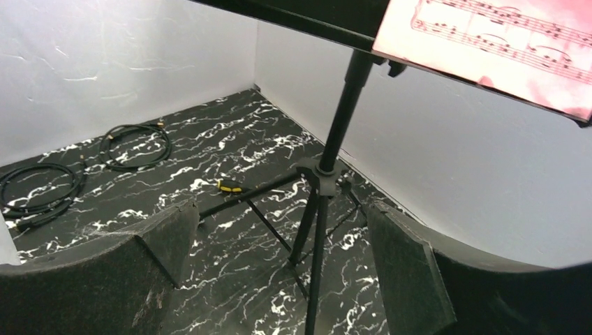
How far is the pink sheet @ 502,35 in front of your fingers, counting only the direction they point in inches? -> 4.0
What lateral correction lines the TCP up with the pink sheet @ 502,35 in inches? Positive means left. -> -5.5
